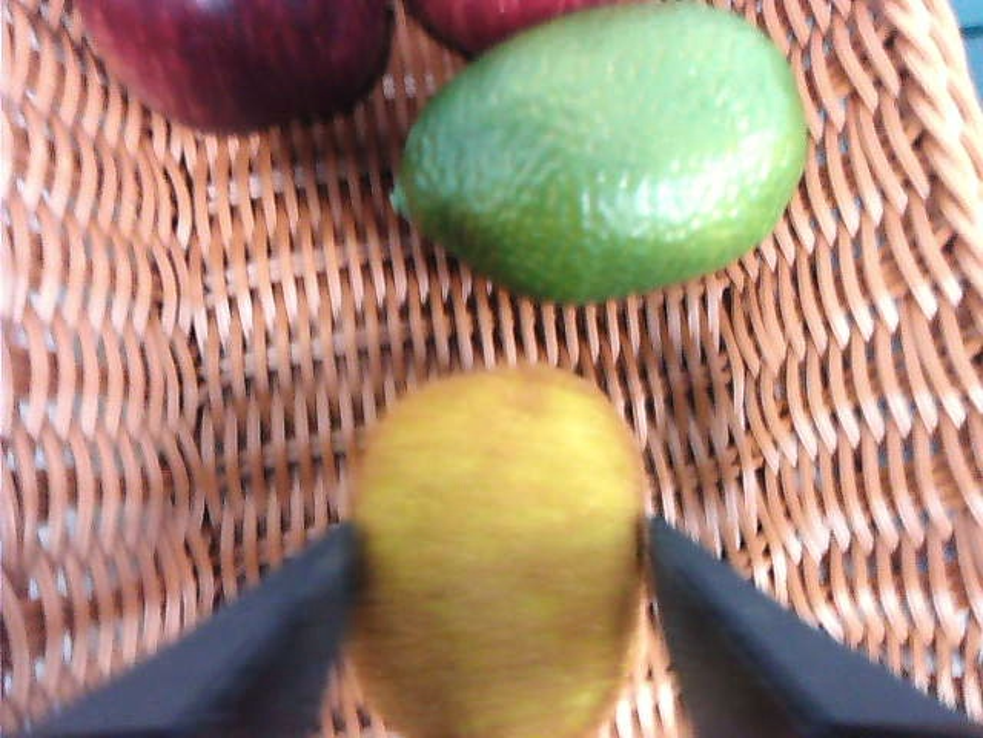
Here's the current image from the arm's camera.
<question>How long is a straight line from the fingertips to the yellow-brown fruit?</question>
<answer>0.007 m.</answer>
<question>How long is a straight line from the fingertips to the dark red fruit at column 232, row 53?
(A) 0.058 m (B) 0.189 m (C) 0.105 m</question>
<answer>C</answer>
<question>How long is a straight line from the fingertips to the green fruit at column 607, row 146?
(A) 0.039 m (B) 0.073 m</question>
<answer>B</answer>
